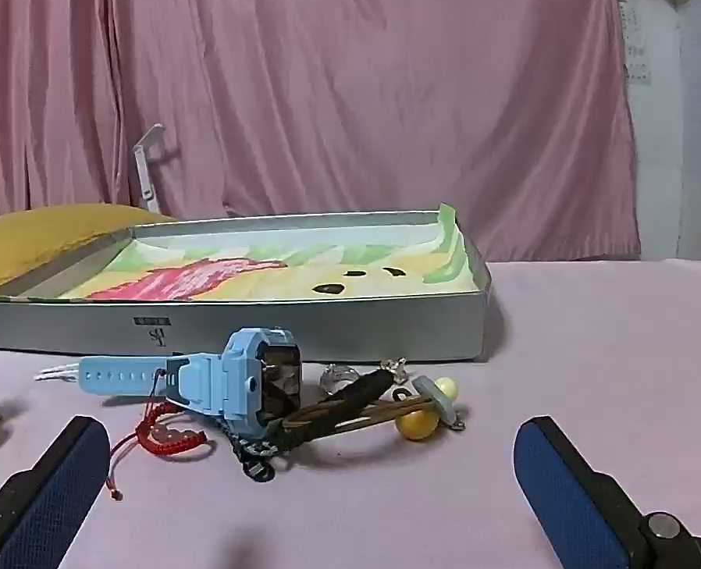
the spot at (x=475, y=352) or the spot at (x=259, y=498) nearer to camera
Answer: The spot at (x=259, y=498)
the spot at (x=249, y=455) or the spot at (x=421, y=545) nearer to camera
Answer: The spot at (x=421, y=545)
the spot at (x=636, y=31) or the spot at (x=311, y=423) nearer to camera
Answer: The spot at (x=311, y=423)
